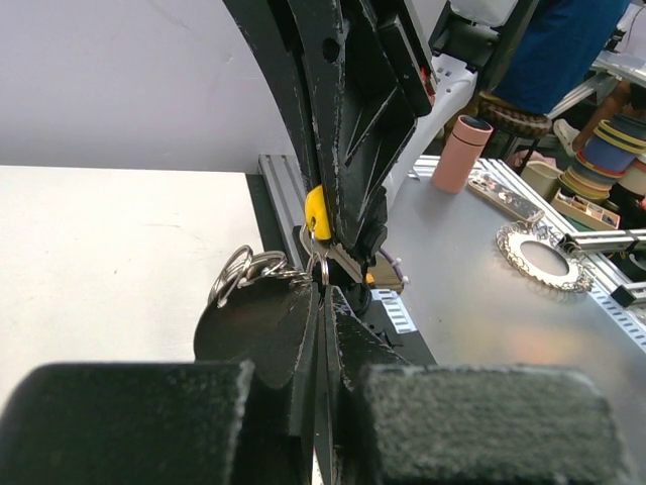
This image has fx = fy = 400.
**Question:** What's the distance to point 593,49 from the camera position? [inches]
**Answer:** about 58.9 in

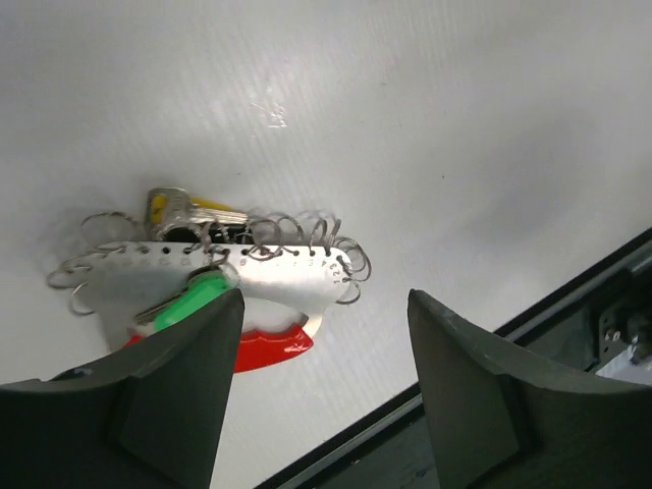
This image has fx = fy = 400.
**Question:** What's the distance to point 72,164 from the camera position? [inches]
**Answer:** about 6.8 in

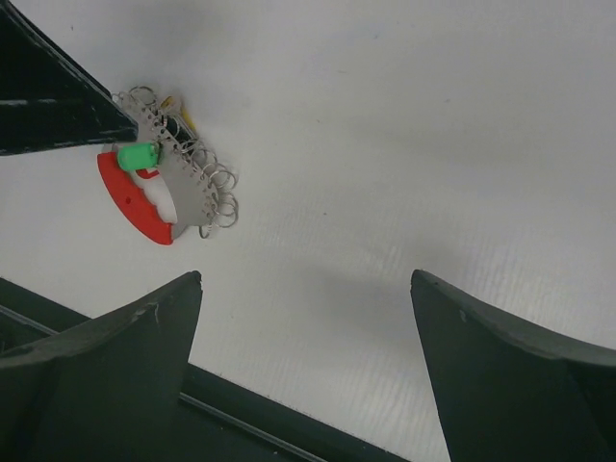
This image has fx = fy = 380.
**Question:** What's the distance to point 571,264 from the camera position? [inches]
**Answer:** about 9.5 in

